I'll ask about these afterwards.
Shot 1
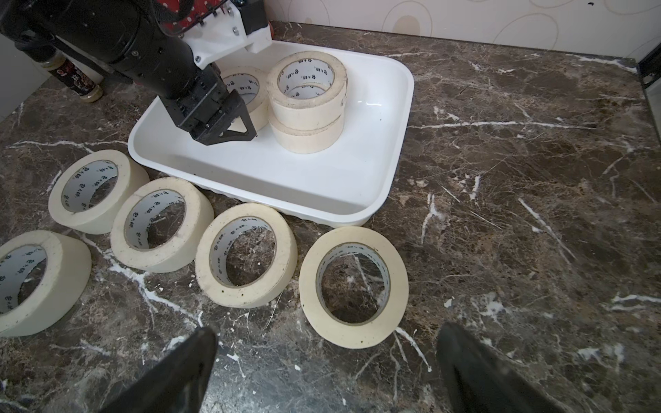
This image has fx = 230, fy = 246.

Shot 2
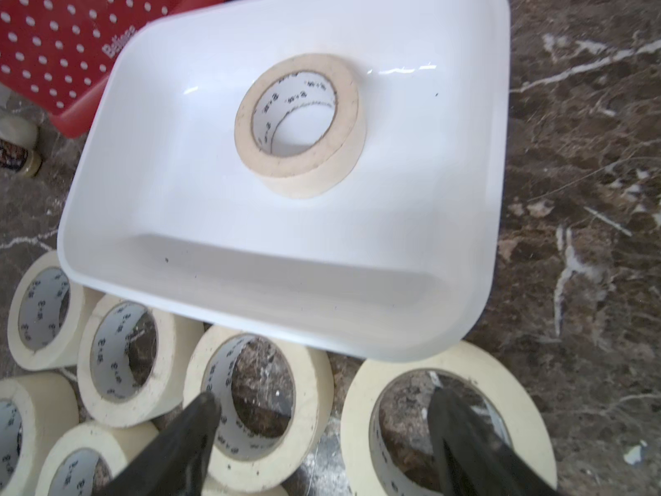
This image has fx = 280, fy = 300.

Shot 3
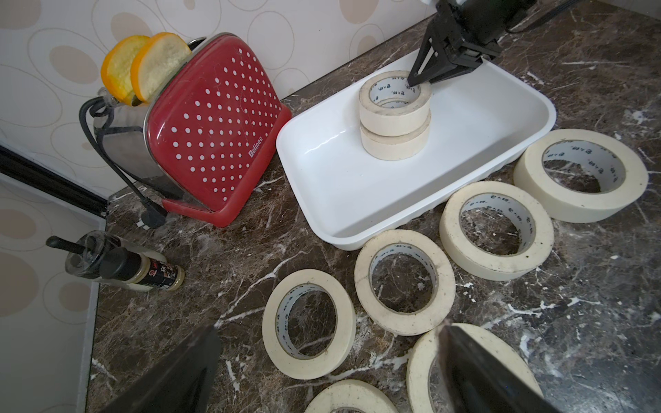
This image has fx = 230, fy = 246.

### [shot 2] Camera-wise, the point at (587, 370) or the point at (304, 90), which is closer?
The point at (587, 370), by the look of it.

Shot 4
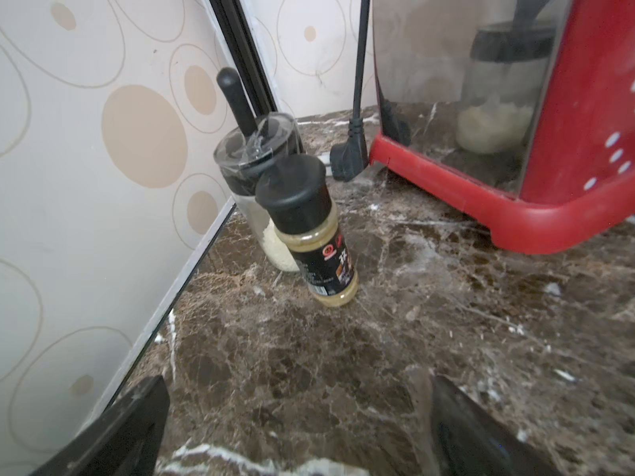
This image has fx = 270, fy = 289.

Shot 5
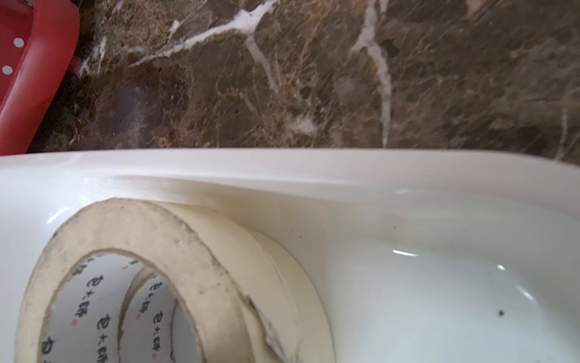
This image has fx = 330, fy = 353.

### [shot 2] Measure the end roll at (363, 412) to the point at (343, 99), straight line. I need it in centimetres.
About 21.5 cm.

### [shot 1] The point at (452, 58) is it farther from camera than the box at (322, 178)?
Yes

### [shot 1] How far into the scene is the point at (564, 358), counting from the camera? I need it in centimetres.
Approximately 23.5 cm.

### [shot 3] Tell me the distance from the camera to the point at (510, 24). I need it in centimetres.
I'd estimate 26.9 cm.

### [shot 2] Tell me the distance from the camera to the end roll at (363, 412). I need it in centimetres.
About 17.8 cm.

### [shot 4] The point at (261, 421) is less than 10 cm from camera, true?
No

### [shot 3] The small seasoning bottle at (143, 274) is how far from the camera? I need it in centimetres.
Maybe 33.1 cm.

